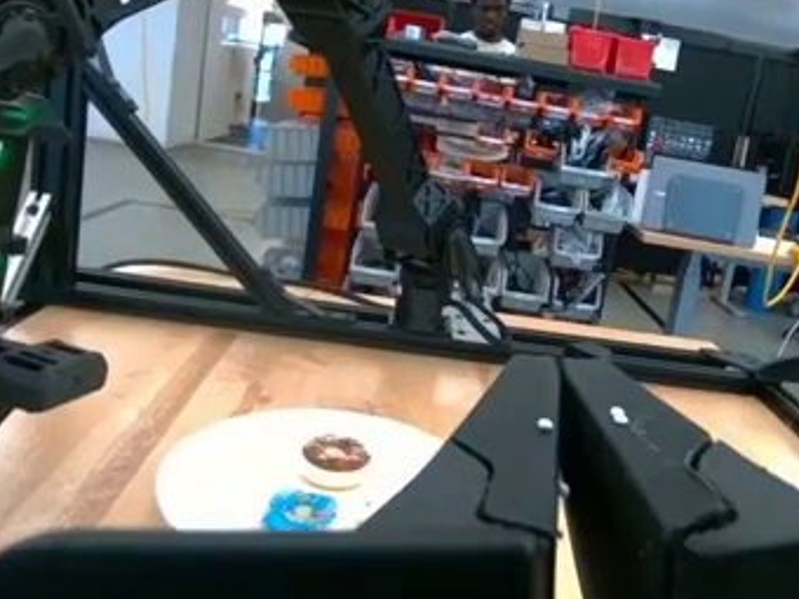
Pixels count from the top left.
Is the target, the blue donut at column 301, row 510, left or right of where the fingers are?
left
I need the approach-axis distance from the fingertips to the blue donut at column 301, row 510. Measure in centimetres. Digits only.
25
